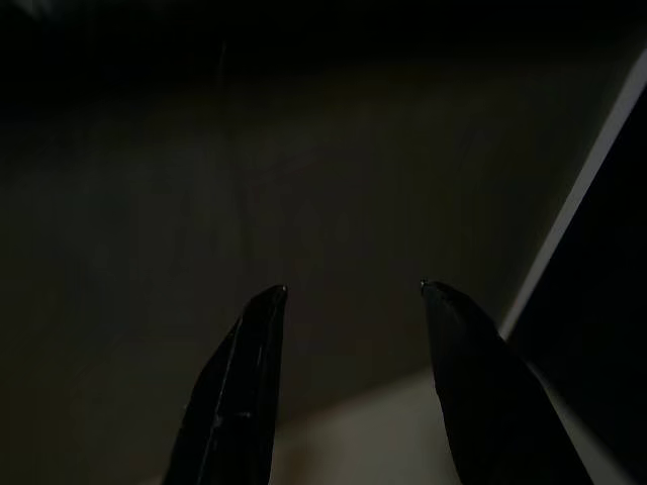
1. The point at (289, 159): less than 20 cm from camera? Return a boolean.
False
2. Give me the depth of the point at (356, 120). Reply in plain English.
The image puts the point at (356, 120) at a depth of 41.8 cm.
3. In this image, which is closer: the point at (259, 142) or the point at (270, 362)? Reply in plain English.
Comparing the point at (259, 142) with the point at (270, 362), the nearer to the camera is the point at (270, 362).
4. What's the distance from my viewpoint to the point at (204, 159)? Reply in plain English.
In camera coordinates, the point at (204, 159) has a depth of 37.9 cm.
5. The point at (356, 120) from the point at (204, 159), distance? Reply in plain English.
The point at (356, 120) and the point at (204, 159) are 15.5 cm apart.
